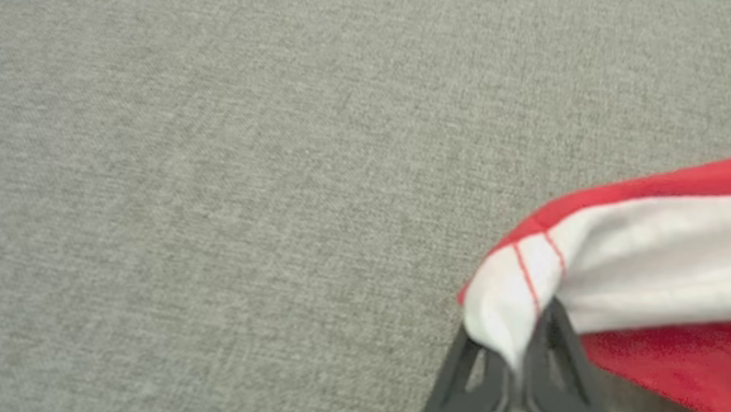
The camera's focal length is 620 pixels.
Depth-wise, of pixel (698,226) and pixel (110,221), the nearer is pixel (698,226).
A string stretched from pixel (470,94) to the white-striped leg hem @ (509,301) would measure 11 cm.
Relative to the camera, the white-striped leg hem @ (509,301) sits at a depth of 9 cm.
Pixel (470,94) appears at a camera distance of 19 cm.
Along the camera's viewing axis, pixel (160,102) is 19 cm out.
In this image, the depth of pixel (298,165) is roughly 17 cm.
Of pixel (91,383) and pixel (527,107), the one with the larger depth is pixel (527,107).
